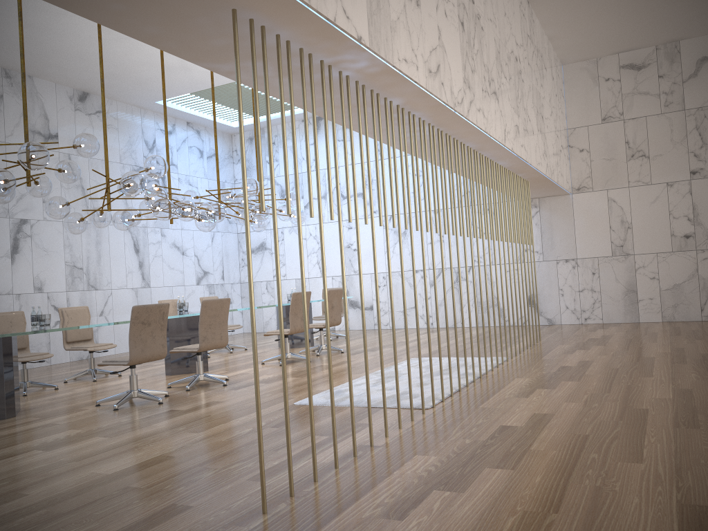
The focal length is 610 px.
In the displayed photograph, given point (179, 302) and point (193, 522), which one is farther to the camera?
point (179, 302)

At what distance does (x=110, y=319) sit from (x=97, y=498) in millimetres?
4224

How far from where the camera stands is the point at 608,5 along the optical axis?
9.25 metres

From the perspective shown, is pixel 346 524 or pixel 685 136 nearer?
pixel 346 524

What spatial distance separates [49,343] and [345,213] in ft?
21.7

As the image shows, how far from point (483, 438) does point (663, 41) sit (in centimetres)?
977

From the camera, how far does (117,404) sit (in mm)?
5913

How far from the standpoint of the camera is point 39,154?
5.96 metres

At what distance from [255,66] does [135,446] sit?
2877 millimetres

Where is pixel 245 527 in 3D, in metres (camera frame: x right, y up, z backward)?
(-0.49, -1.19, -2.78)

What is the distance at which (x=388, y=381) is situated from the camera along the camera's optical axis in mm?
6412

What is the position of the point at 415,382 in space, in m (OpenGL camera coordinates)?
(0.63, -1.19, -6.27)

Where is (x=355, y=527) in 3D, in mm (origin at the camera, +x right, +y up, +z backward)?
(8, -1154, -2703)

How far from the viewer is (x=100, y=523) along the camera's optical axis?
2.95 m

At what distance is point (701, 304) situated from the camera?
10791 millimetres

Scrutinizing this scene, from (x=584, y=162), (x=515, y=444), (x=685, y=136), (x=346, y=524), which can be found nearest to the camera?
(x=346, y=524)

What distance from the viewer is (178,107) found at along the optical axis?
13.1 meters

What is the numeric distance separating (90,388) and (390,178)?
16.4 ft

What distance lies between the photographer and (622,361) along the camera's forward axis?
269 inches

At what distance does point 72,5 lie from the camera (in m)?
2.96

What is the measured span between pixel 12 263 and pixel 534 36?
29.6ft

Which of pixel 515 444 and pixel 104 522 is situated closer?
pixel 104 522

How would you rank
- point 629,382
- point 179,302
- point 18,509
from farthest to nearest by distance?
point 179,302 → point 629,382 → point 18,509
